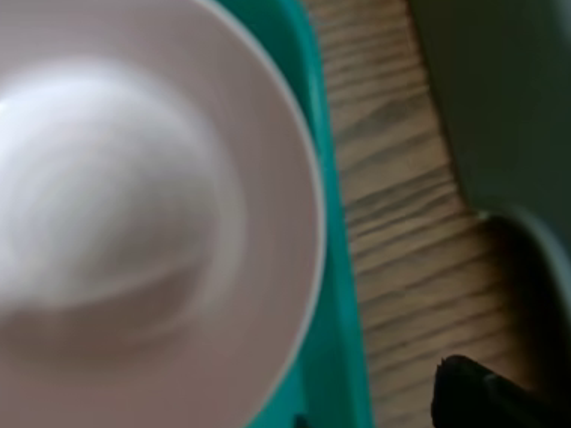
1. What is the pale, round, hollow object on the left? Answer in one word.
Bowl
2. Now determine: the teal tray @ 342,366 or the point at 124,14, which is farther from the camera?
the teal tray @ 342,366
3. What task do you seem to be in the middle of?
I seem to be picking up or placing a dish over a tray.
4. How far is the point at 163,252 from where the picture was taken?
around 145 millimetres
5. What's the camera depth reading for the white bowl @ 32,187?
around 138 millimetres
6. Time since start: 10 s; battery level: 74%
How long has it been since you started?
10 seconds
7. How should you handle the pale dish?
Grip it gently by the rim and keep it level so it doesn't slip or knock against anything.
